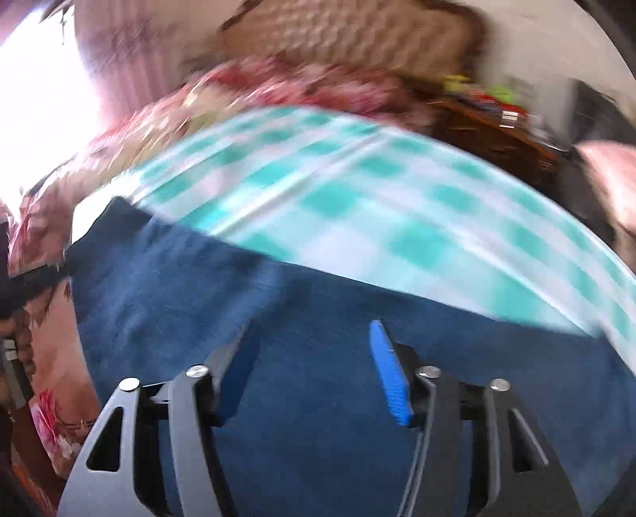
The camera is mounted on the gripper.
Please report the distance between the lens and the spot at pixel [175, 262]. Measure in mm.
The camera is separated from the spot at pixel [175, 262] by 219 mm.
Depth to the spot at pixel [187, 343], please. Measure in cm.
From where the picture was taken, the spot at pixel [187, 343] is about 16.5 cm away.
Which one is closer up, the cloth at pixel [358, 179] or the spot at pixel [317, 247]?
Of the cloth at pixel [358, 179] and the spot at pixel [317, 247], the lower depth value goes to the spot at pixel [317, 247].
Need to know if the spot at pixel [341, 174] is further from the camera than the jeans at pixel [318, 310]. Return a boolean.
True
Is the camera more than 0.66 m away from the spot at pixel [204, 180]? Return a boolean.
False
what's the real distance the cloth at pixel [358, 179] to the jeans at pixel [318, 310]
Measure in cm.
The distance from the cloth at pixel [358, 179] to the jeans at pixel [318, 310] is 19.7 cm.
